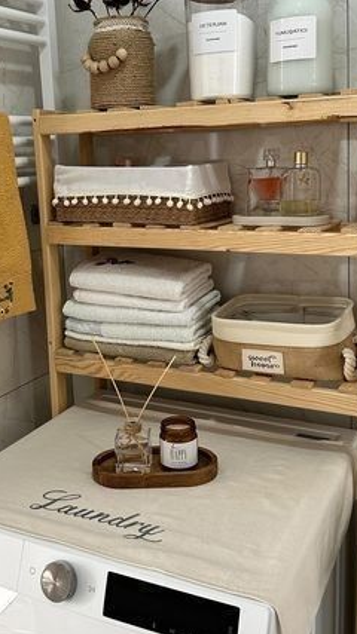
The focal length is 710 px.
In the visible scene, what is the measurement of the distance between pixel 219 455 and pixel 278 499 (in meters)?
0.19

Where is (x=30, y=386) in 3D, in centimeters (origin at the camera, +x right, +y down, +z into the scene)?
(-35, 16, 168)

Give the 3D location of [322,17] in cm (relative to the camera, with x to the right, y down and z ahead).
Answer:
(24, -50, 116)

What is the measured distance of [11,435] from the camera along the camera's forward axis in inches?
64.3

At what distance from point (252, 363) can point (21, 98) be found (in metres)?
0.80

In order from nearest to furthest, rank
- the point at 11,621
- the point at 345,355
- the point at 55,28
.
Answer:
1. the point at 11,621
2. the point at 345,355
3. the point at 55,28

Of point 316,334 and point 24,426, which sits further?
point 24,426

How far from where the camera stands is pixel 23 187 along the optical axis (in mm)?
1592

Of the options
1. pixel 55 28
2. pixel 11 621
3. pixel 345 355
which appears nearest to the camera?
pixel 11 621

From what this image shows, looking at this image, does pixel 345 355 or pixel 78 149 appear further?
pixel 78 149

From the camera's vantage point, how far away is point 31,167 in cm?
156

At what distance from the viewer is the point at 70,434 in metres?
1.44

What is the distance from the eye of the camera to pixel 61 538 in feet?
3.56

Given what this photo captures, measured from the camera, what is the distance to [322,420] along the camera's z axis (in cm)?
153

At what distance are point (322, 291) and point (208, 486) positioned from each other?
0.49 metres

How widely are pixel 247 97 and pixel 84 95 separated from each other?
51 cm

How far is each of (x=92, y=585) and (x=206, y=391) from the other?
1.49 ft

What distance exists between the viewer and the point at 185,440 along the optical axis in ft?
3.98

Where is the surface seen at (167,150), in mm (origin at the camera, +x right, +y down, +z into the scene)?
(-25, -374, 1565)

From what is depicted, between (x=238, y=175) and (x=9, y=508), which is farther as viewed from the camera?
(x=238, y=175)

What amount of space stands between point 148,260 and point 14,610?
2.42 ft

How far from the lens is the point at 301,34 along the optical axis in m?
1.15

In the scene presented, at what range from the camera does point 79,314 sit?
1479mm
